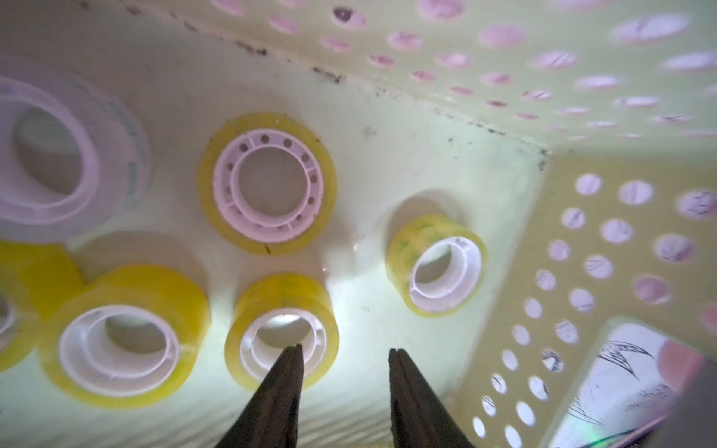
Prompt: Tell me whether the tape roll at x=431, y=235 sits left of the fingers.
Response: no

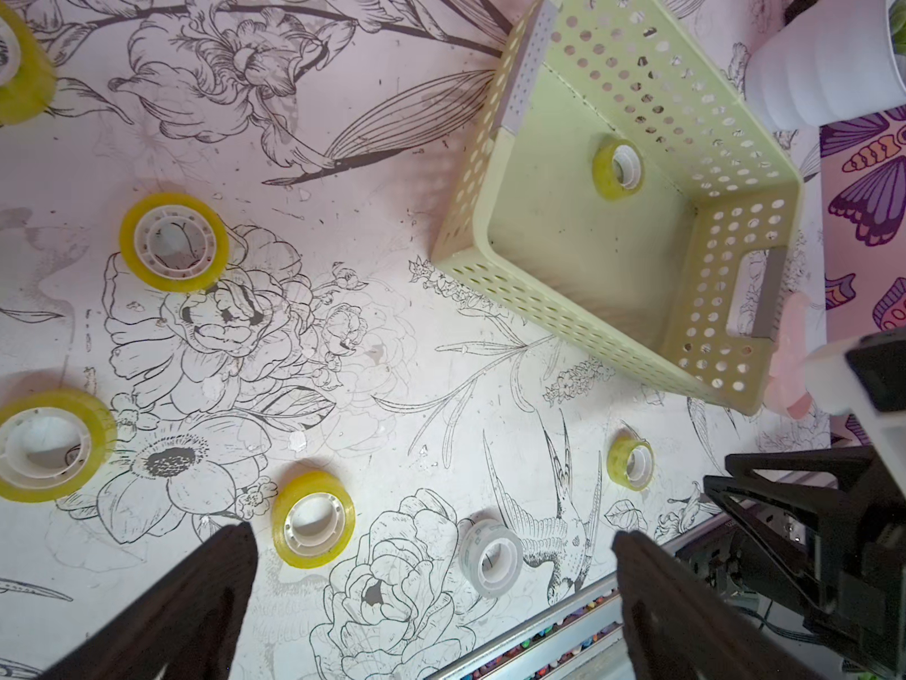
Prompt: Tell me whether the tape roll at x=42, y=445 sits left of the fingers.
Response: yes

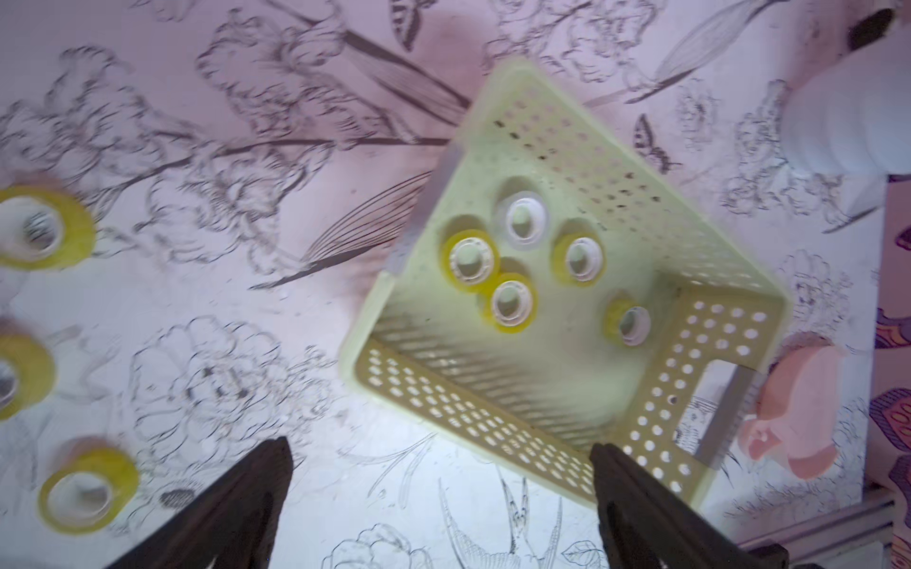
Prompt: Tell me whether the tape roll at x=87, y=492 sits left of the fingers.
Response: yes

